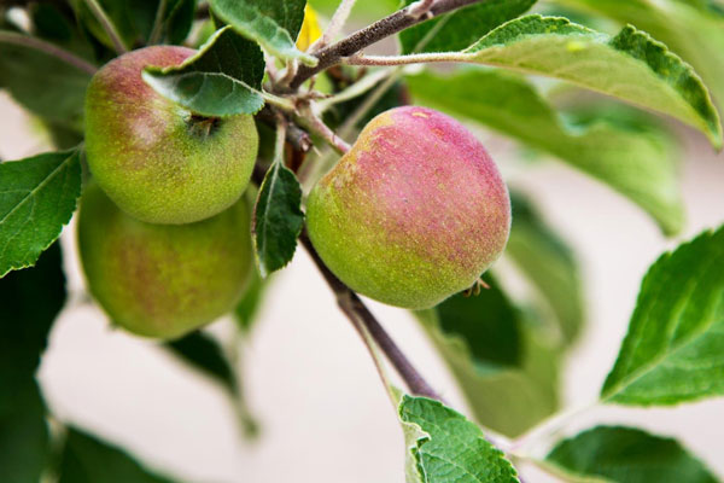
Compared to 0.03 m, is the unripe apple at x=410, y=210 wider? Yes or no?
yes
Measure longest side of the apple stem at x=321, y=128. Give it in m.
0.019
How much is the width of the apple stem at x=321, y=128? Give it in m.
0.004
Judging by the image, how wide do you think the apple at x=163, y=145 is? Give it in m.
0.052
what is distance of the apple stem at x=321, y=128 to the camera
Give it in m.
0.362
